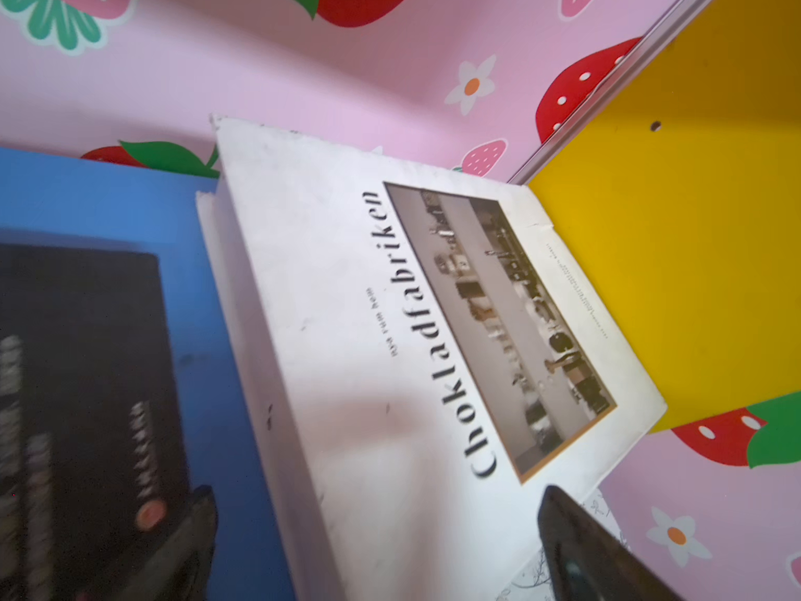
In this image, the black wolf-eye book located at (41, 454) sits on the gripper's left.
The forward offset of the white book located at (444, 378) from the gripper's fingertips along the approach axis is 5.1 cm.
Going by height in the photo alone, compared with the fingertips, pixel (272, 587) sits lower.
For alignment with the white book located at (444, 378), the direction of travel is right.
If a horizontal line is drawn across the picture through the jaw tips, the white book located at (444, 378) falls above it.
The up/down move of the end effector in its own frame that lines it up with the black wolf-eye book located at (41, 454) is 1.7 cm up.
